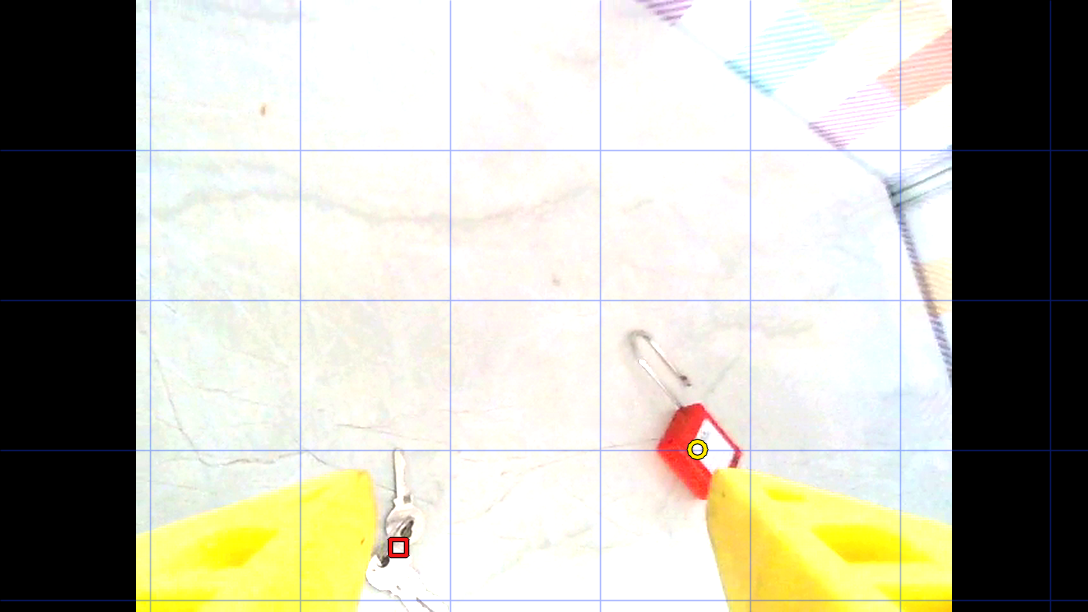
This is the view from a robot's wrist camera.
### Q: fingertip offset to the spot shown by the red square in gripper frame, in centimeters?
Along the gripper's own axes, the spot shown by the red square is offset from the fingertips by 5.8 cm to the left, 10.6 cm down and 7.3 cm forward.

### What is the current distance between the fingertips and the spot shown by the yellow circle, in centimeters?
Distance from the claw tips to the spot shown by the yellow circle is estimated at 23.3 cm.

